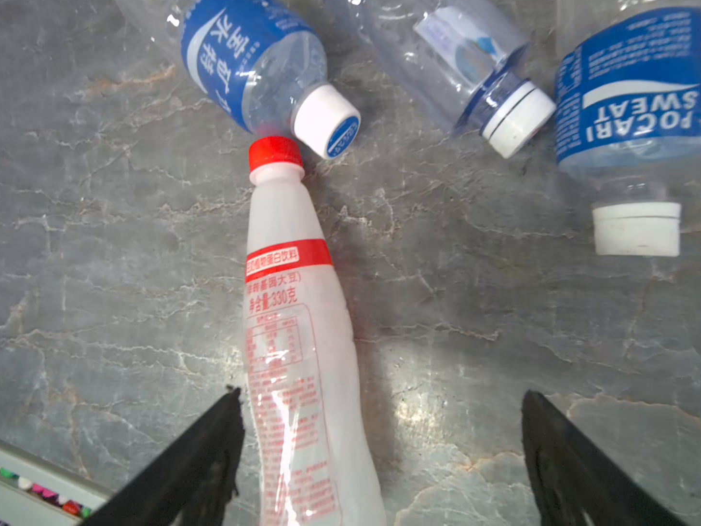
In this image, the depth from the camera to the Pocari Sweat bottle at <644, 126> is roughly 125 mm.
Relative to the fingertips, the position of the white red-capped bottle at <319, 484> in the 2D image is lower.
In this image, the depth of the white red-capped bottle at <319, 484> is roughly 132 mm.
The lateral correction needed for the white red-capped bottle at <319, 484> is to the left.
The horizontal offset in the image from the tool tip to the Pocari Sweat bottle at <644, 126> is 103 mm right.
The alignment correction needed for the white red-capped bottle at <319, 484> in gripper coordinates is 24 mm left and 60 mm down.
